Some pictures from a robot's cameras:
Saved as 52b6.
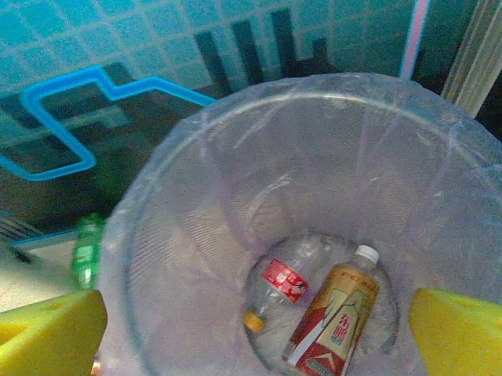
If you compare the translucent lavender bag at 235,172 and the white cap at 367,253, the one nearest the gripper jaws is the translucent lavender bag.
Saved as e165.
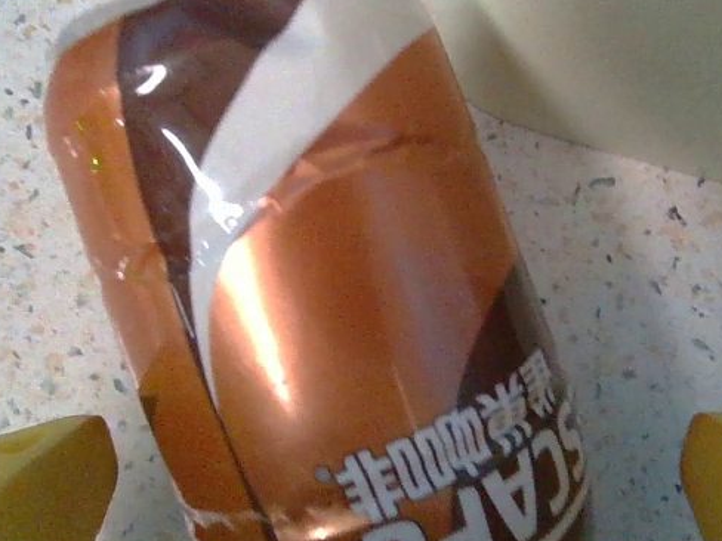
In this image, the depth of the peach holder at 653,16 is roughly 8.5 cm.
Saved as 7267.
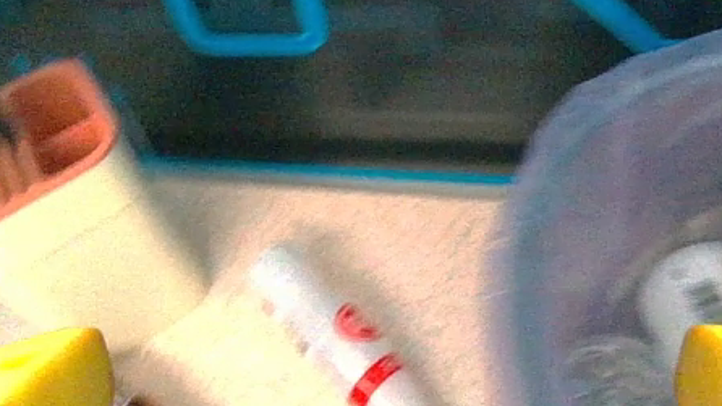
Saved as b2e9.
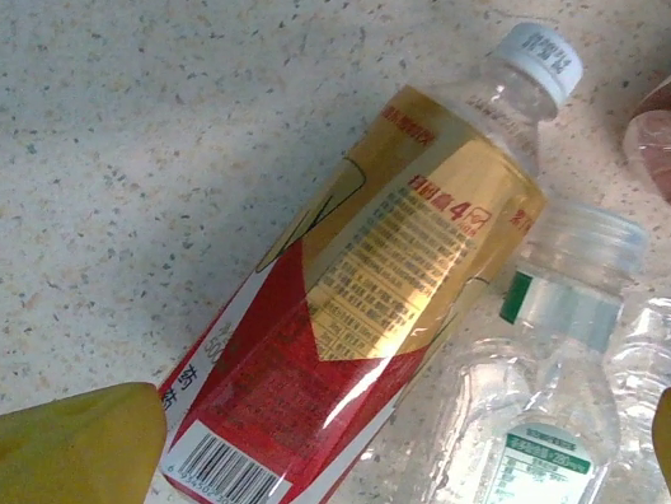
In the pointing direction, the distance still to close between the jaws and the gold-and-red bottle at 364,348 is 4.4 cm.
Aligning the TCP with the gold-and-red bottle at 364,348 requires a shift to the left.
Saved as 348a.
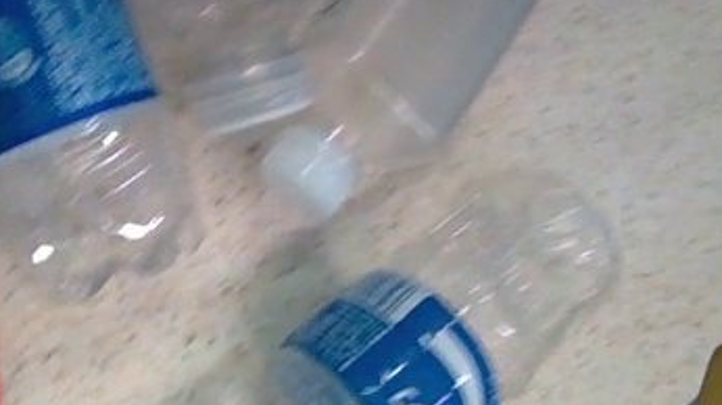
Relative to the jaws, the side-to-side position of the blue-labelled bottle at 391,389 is 2.9 cm to the right.
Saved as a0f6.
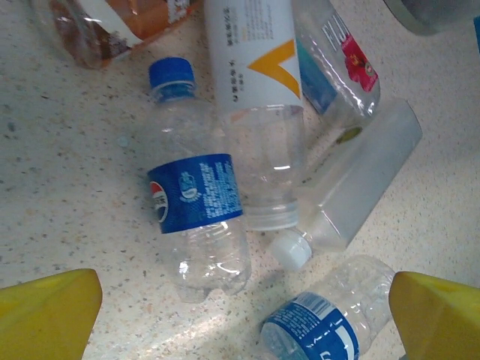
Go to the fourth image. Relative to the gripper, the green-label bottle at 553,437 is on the right.
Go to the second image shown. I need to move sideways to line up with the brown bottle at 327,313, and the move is 0.8 cm to the left.
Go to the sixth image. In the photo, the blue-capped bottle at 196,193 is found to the left of the gripper.
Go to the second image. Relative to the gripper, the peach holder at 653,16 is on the right.
